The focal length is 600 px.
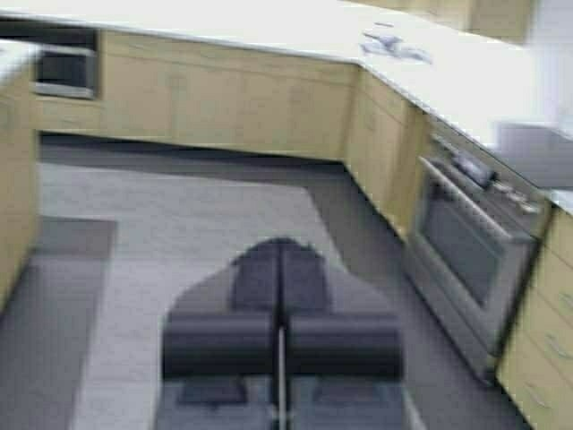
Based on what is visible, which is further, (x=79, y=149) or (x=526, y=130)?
(x=79, y=149)

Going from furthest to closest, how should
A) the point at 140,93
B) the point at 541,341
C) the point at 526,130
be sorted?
the point at 140,93, the point at 526,130, the point at 541,341

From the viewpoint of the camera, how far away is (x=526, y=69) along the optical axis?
2.81m

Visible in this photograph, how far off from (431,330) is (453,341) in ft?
0.32

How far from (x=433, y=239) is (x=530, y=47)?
1.09m

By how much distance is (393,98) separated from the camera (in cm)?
301.0

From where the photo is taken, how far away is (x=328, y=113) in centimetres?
361.5

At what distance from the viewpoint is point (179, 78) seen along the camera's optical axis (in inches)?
130.04

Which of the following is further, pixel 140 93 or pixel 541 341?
pixel 140 93

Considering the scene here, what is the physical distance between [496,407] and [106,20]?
2.64 metres

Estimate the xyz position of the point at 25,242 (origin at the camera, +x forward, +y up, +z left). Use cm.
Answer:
(220.3, -3.6, 97.1)

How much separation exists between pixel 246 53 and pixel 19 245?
1760mm

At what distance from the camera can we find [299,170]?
3684 millimetres

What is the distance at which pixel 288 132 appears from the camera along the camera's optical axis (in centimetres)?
361.1

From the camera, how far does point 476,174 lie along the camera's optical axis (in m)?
2.12

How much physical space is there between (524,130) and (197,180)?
5.579ft

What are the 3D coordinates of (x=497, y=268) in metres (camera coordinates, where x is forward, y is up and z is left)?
(1.994, -0.119, -0.701)

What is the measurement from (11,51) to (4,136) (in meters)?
0.30

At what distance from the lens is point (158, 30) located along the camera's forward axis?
10.386ft

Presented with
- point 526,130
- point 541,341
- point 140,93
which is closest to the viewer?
point 541,341

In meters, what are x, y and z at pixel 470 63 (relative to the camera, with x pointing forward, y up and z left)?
(3.289, 0.938, -1.008)

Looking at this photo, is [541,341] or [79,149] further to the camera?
[79,149]

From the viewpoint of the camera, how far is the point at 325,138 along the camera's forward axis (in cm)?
368.7
